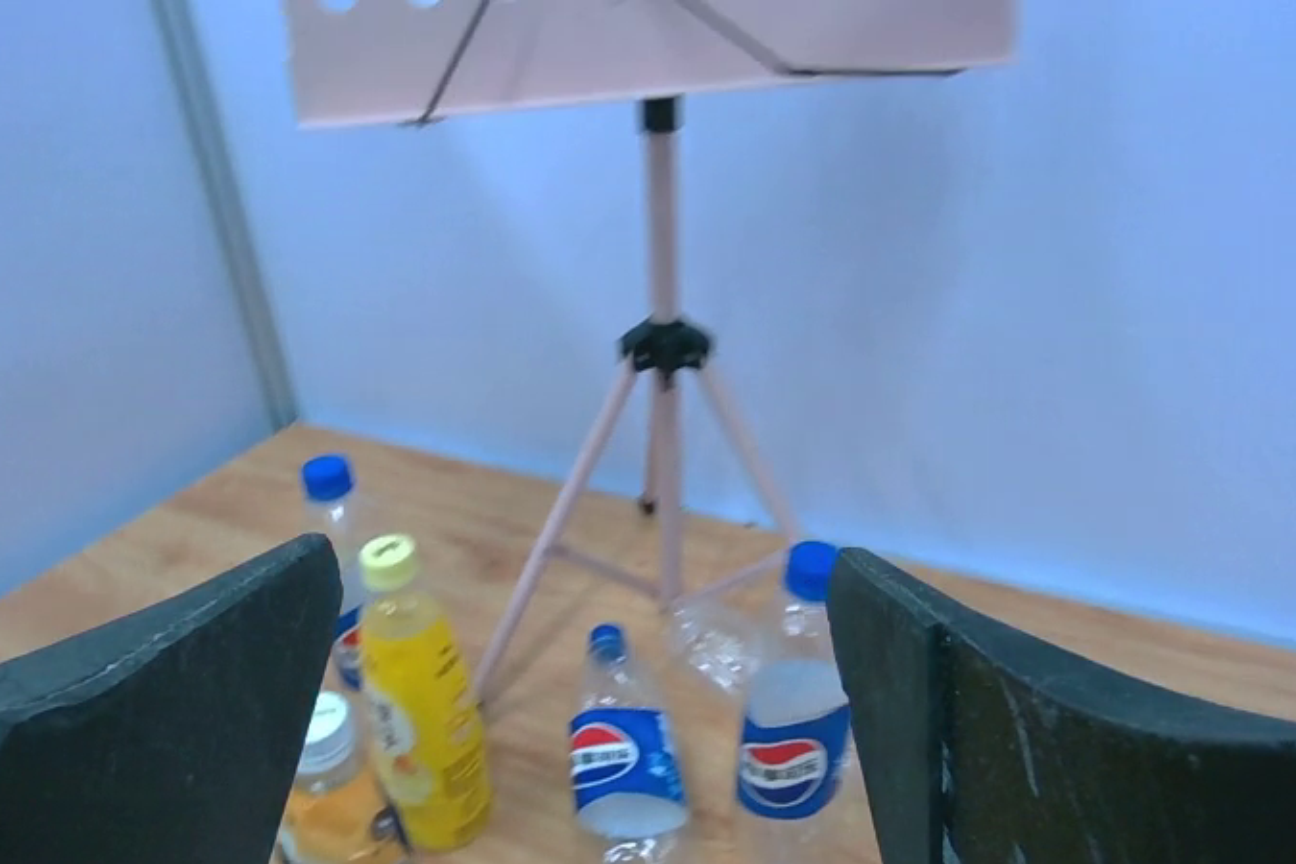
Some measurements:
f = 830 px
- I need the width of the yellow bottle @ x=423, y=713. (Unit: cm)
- 5.9 centimeters.
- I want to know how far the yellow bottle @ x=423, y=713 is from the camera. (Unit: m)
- 0.477 meters.
